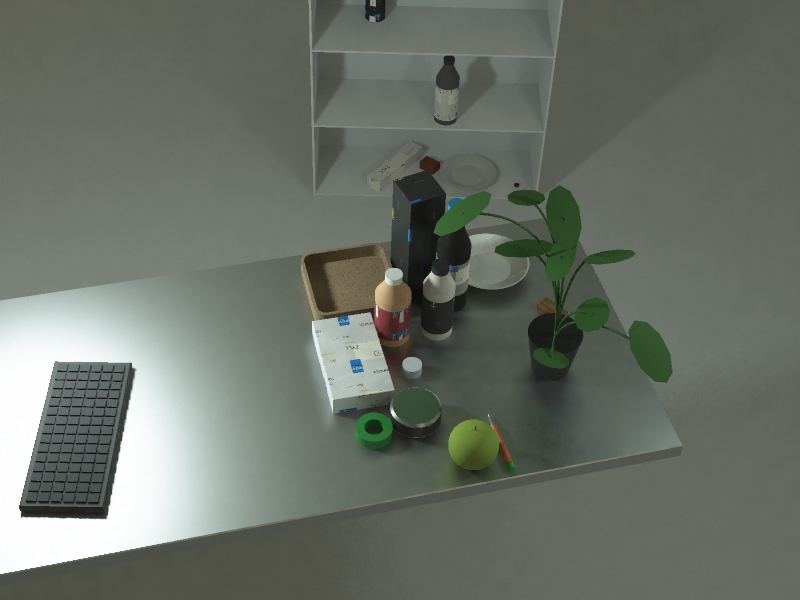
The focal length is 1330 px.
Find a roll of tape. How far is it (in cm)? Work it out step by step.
Pixel: (374, 422)
Edge pixels: (356, 431), (392, 431)
Size in the image = 392 - 356 = 36 px
Real size: about 5.8 cm
Distance from the camera = focal length * real size / size in the image = 1330 * 5.8 / 36 = 214.3 cm
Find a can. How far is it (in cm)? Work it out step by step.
Pixel: (415, 412)
Edge pixels: (390, 413), (441, 413)
Size in the image = 441 - 390 = 51 px
Real size: about 8.3 cm
Distance from the camera = focal length * real size / size in the image = 1330 * 8.3 / 51 = 216.5 cm
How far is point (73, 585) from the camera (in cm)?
285.8
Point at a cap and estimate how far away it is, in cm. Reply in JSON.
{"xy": [412, 367], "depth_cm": 225.3}
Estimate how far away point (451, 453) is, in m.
2.104
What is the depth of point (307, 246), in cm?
362.1
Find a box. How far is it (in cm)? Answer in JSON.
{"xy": [415, 225], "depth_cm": 229.4}
